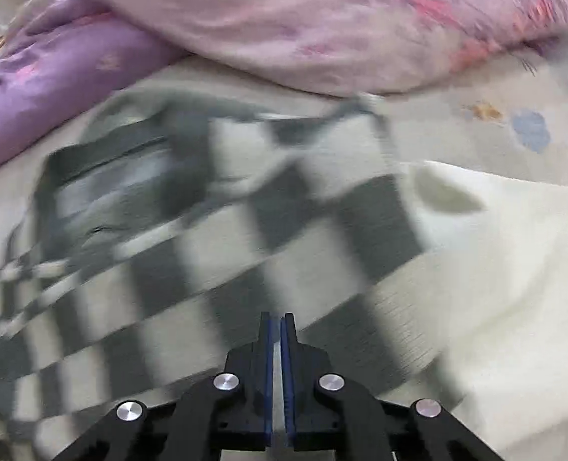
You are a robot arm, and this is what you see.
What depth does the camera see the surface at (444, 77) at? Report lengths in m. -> 0.332
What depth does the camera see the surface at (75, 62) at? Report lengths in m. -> 0.392
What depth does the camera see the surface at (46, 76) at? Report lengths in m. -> 0.407
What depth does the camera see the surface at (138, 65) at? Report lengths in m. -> 0.396
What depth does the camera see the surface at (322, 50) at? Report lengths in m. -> 0.309
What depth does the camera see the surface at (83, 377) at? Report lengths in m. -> 0.185
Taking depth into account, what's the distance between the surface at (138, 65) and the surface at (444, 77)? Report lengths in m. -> 0.445
